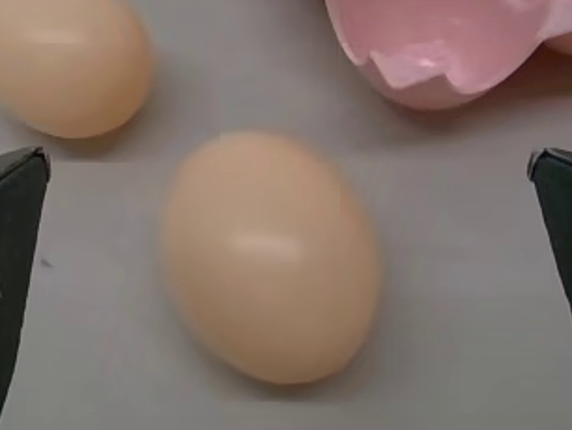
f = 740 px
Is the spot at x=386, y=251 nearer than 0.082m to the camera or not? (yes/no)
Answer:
No.
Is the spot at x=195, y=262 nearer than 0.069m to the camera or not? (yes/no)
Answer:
No.
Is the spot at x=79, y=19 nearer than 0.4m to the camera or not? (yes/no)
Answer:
Yes.
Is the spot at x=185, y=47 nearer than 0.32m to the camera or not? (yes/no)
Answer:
Yes.
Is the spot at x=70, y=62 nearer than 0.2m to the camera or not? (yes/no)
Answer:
Yes.
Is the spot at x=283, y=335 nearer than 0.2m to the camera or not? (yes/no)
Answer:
Yes.
